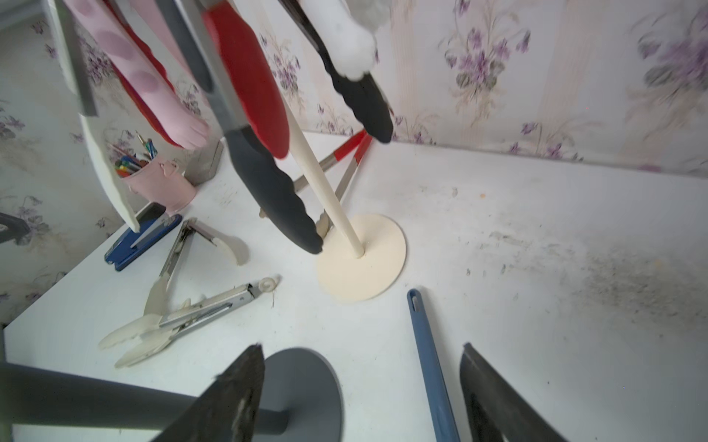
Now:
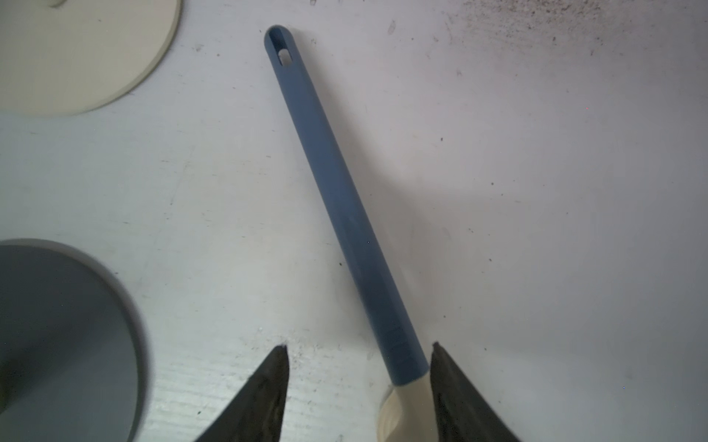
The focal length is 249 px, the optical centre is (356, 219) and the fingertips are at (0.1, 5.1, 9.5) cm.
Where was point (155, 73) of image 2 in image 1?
[385, 292]
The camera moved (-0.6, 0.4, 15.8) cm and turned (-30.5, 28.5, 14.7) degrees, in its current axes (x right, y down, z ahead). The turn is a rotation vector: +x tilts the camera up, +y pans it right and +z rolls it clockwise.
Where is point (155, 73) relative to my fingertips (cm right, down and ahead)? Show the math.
Match in image 1: (385, 292)
Lens distortion: small
Without the rotation = (385, 292) rotated by (30.5, -28.5, -14.7) degrees = (255, 162)
Parallax in x = 255 - 155 = 100 px
Pixels from centre = 255 - 356 = -101 px
Depth = (focal length * move right - pixels from centre * move ahead) / parallax = (249 * (-0.6) - (-101) * 15.8) / 100 = (-149.4 - (-1595.8)) / 100 = 1446.4 / 100 = 14.5 cm
Right of the camera ≈ -11.8 cm
Down from the camera ≈ -8.0 cm
Offset = (right, down, depth) - fingertips = (-11.8, -8.0, 14.5) - (0.1, 5.1, 9.5) = (-11.9, -13.1, 5.0) cm
If I closed now, would that point be between the fingertips? no
